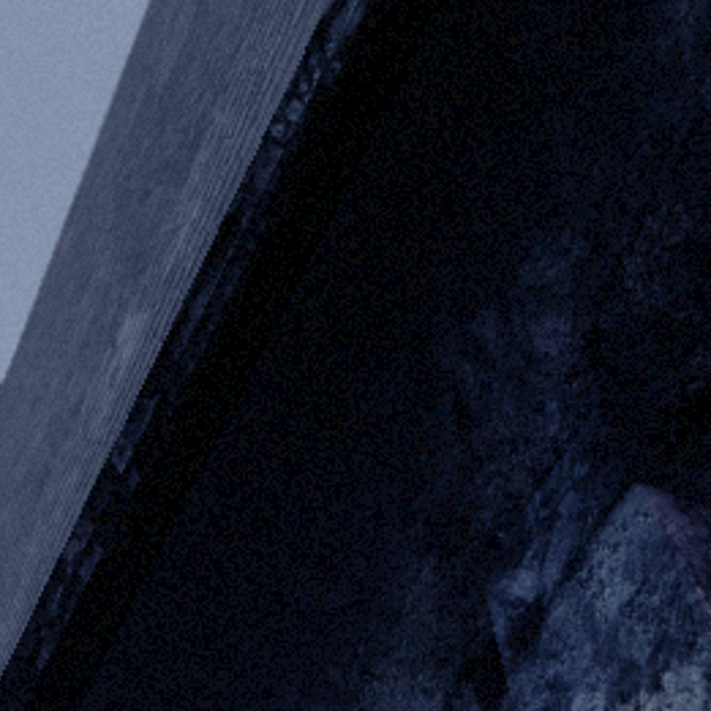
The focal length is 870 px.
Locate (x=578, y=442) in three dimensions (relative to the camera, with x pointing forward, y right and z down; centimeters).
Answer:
(255, 67, 25)

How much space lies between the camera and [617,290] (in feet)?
8.17

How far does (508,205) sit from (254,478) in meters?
1.45

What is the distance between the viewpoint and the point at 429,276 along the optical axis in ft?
9.37

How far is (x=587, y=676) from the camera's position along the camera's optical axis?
2.11 metres

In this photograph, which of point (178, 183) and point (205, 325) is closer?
point (205, 325)

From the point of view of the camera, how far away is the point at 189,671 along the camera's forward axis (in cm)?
367

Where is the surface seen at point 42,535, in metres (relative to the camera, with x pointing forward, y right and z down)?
(5.15, -1.78, 1.02)

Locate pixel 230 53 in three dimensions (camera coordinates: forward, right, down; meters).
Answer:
(4.56, -0.65, -1.60)

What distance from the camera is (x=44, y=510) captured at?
534 centimetres

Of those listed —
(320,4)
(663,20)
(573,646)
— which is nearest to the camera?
(573,646)

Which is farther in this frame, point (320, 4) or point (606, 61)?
point (320, 4)

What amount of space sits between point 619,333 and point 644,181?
442mm

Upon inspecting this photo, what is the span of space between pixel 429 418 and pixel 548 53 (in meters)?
1.21

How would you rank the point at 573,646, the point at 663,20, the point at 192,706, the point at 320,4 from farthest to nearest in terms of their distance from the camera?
1. the point at 192,706
2. the point at 320,4
3. the point at 663,20
4. the point at 573,646

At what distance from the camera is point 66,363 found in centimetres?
657

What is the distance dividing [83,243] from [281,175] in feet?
19.7

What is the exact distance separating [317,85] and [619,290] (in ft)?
3.45

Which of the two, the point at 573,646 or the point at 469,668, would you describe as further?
the point at 469,668

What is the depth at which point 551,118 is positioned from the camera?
2.56 m

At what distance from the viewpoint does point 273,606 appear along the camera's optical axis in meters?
3.37

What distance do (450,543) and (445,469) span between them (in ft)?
0.80

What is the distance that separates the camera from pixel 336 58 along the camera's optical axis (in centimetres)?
244
